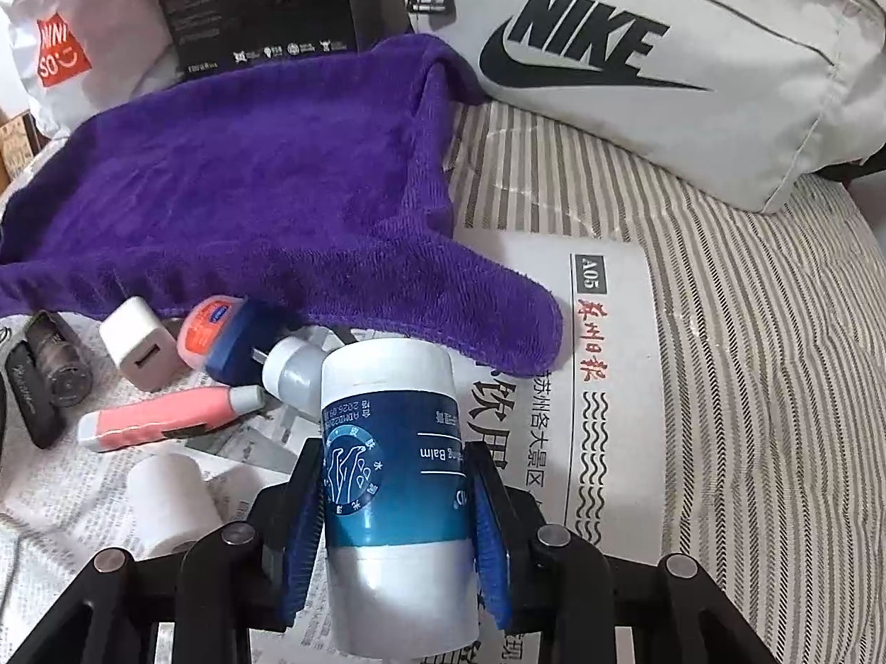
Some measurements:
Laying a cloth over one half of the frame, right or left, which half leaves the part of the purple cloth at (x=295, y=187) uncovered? Right.
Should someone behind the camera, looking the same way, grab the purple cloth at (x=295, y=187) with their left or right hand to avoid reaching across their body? Left.
